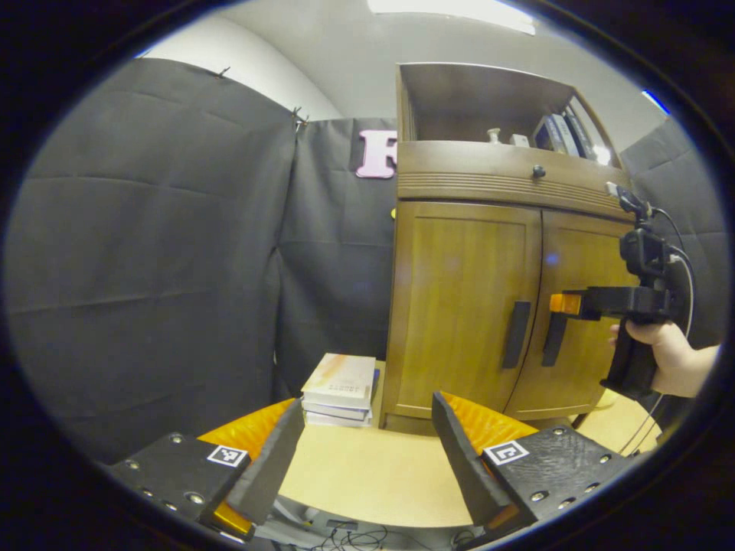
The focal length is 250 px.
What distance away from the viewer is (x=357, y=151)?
47.48 inches

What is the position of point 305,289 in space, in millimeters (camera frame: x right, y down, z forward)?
(-318, 82, 1218)

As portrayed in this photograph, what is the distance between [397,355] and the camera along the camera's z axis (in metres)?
0.549

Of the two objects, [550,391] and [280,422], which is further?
[550,391]

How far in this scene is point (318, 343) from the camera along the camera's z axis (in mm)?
1228

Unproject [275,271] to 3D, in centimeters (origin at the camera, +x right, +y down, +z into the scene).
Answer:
(-46.2, -2.5, 116.4)

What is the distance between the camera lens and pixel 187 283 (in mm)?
719

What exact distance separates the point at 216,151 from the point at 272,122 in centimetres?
51.6

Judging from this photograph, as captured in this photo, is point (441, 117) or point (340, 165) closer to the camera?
point (441, 117)

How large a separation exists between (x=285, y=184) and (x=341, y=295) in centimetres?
74.1

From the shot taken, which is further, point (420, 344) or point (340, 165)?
point (340, 165)

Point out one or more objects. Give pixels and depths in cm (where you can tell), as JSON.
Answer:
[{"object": "shoe cabinet", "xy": [503, 291], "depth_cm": 46.4}, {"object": "desk", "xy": [373, 474]}]

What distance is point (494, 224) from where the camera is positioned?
0.463 metres

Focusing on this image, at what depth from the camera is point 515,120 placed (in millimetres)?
681

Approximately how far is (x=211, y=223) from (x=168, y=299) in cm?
37.8

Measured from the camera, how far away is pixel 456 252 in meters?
0.493

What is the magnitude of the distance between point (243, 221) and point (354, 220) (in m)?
0.538

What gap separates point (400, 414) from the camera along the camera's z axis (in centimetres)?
55.6
